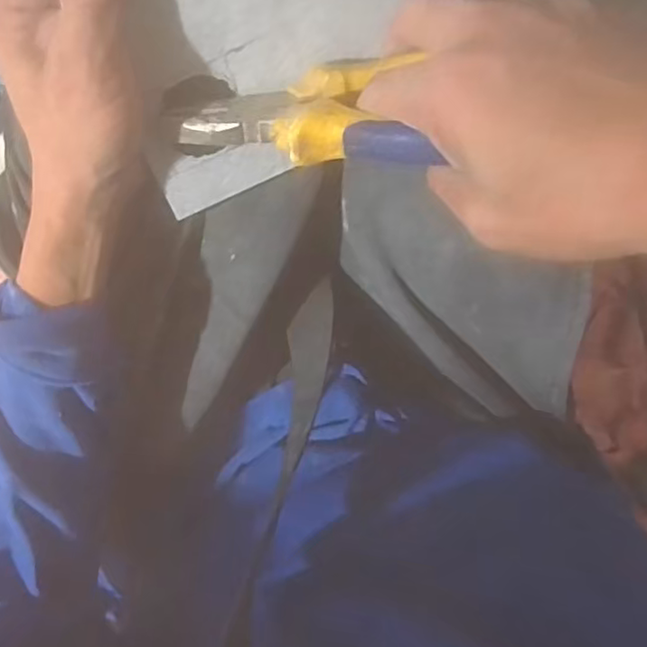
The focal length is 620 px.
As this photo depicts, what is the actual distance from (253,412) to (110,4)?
0.776 feet

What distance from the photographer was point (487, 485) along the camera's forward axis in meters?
0.34

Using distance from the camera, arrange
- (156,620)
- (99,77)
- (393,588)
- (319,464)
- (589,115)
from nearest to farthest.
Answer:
(589,115)
(99,77)
(393,588)
(156,620)
(319,464)

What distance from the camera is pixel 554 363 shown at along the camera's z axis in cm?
36.6

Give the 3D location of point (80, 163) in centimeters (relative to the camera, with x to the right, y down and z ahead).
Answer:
(-9.7, -6.4, 23.1)

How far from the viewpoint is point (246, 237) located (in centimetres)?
31.5

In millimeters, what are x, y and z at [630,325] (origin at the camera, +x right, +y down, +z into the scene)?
(321, -1, 766)

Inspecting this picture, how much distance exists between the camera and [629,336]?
770 millimetres

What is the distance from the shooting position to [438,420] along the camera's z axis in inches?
15.49

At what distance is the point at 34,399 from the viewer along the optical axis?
262 mm

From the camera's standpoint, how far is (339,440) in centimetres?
37.4

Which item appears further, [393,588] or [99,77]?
[393,588]

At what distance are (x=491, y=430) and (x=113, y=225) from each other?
24.1cm

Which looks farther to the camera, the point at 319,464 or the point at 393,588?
the point at 319,464

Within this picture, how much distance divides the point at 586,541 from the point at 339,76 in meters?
0.22

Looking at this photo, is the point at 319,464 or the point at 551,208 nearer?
the point at 551,208

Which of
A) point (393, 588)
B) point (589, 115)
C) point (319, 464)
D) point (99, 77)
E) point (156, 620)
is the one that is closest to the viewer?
point (589, 115)

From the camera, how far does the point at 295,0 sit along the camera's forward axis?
24.9 centimetres

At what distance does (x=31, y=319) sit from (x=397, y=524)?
20.1 cm

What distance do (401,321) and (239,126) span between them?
0.542ft

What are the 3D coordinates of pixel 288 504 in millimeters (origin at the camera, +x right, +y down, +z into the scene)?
(-22, 93, 332)

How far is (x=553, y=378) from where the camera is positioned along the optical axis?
14.68 inches

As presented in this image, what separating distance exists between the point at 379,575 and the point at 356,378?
4.88 inches
